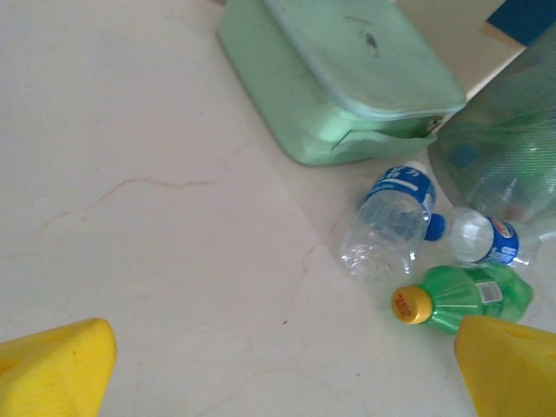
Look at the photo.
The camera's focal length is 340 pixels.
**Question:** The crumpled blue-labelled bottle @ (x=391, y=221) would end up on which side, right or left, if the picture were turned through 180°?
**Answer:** left

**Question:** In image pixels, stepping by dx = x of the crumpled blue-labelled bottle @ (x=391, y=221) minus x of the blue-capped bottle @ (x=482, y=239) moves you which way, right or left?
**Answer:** left

